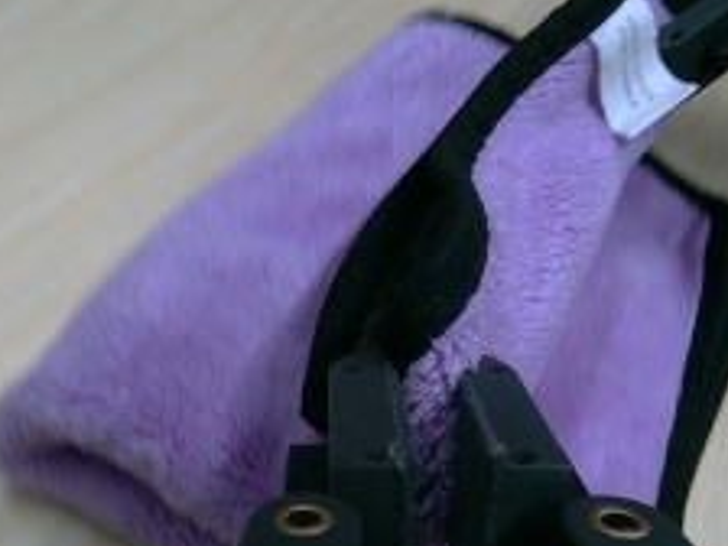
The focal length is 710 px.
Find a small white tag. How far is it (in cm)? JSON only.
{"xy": [645, 92], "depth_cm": 18.1}
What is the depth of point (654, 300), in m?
0.231
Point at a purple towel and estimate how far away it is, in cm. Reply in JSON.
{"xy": [144, 427], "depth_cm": 14.6}
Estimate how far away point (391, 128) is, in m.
0.216
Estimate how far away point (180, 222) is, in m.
0.185
